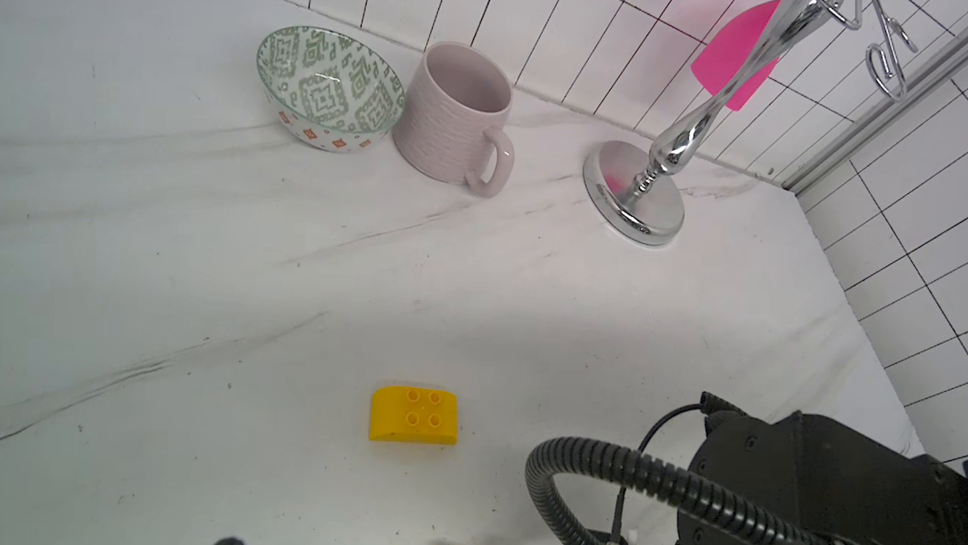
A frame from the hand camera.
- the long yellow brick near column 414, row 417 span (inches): 2.4
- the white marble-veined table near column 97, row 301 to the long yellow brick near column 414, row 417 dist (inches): 7.9
